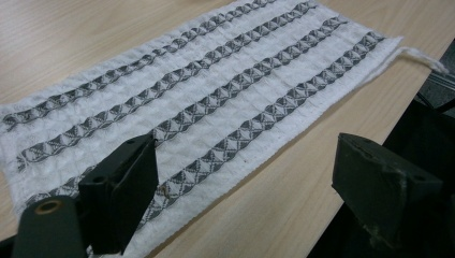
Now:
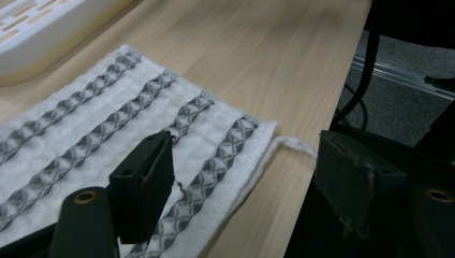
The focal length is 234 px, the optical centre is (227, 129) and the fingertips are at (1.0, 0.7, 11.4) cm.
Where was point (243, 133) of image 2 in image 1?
[366, 47]
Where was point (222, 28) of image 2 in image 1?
out of view
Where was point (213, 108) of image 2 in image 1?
[344, 26]
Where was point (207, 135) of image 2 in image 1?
[335, 47]
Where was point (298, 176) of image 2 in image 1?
[412, 80]
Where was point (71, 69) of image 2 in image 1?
out of view
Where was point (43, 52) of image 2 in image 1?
out of view
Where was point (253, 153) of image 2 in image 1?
[375, 60]
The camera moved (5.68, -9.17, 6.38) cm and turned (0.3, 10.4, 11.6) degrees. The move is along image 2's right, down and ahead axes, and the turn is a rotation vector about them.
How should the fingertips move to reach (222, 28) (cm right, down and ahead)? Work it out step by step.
Match in image 1: out of view, so can't triangulate
Depth ≈ 20.3 cm
Right of the camera = (x − centre x) × depth ÷ focal length = (222 − 227) × 20.3 ÷ 234 = -0.4 cm
Down from the camera = (y − centre y) × depth ÷ focal length = (28 − 129) × 20.3 ÷ 234 = -8.8 cm
Offset = (right, down, depth) − fingertips = (-0.4, -8.8, 20.3) − (1.0, 0.7, 11.4) = (-1.4, -9.5, 8.9) cm
Between the fingers? no
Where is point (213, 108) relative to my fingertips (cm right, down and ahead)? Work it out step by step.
Match in image 1: (344, 26)
Lens distortion: small
Corrected for the turn = (344, 26) rotated by (-0.3, -10.4, -11.6) degrees = (274, 18)
Parallax in y = 18 − 108 = -90 px
Pixels from centre = 18 − 129 = -111 px
Depth = (focal length × move down − pixels from centre × move ahead) ÷ parallax = (234 × (-9.17) − (-111) × 6.38) ÷ (-90) = (-2145.78 − (-708.18)) ÷ (-90) = -1437.6 ÷ (-90) = 16.0 cm
Right of the camera = (x − centre x) × depth ÷ focal length = (213 − 227) × 16.0 ÷ 234 = -1.0 cm
Down from the camera = (y − centre y) × depth ÷ focal length = (108 − 129) × 16.0 ÷ 234 = -1.4 cm
Offset = (right, down, depth) − fingertips = (-1.0, -1.4, 16.0) − (1.0, 0.7, 11.4) = (-2.0, -2.1, 4.6) cm
Between the fingers? no
